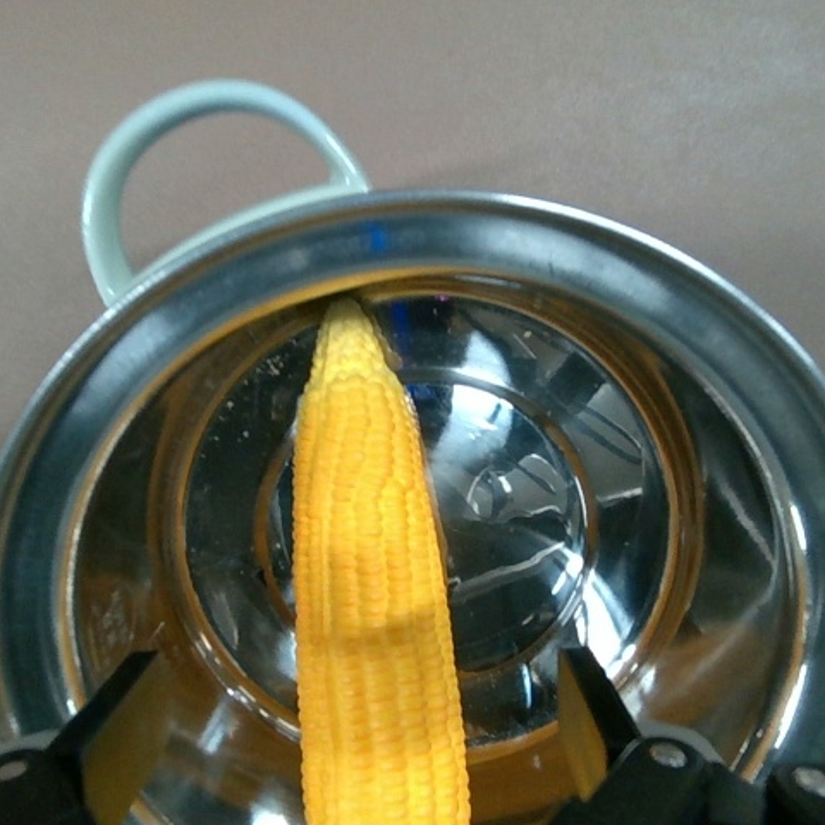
Question: whats the distance gripper tips -> the corn @ (372,583)
Roughly is fine. Say it as you would aloud.
Answer: Two centimetres

